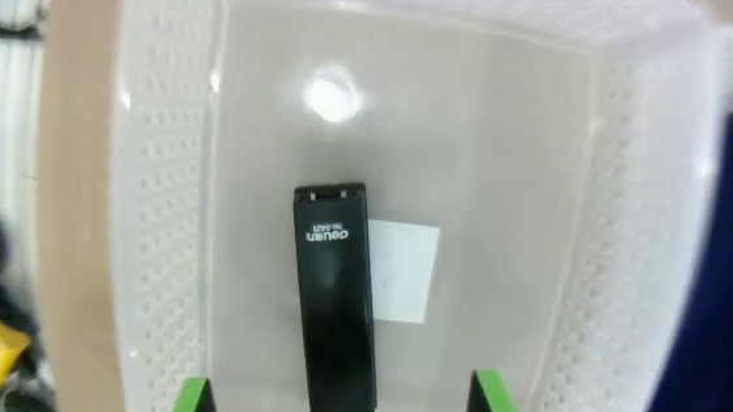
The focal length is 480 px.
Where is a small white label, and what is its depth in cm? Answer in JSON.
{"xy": [404, 270], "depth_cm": 23.0}
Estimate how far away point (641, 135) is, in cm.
17.3
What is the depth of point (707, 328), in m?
0.198
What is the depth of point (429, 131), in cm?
21.2
